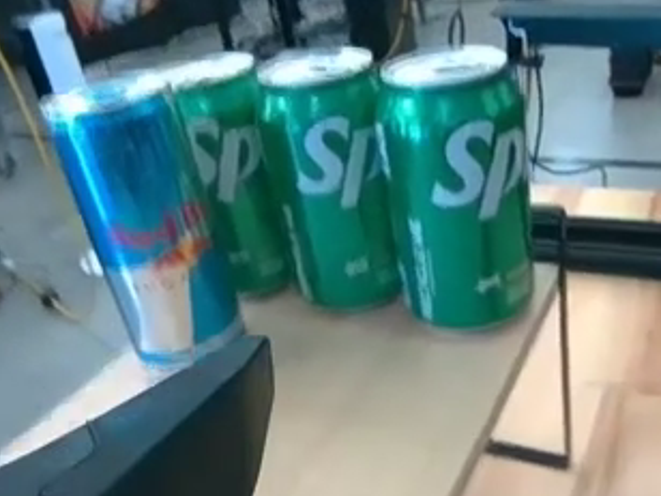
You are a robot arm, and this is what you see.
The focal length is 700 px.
is a 0.12 m opening between the fingers too small for the green soda can @ 451,110? Reply YES or NO.
=> NO
Is the green soda can @ 451,110 to the left or right of the blue can @ 119,134 in the image?
=> right
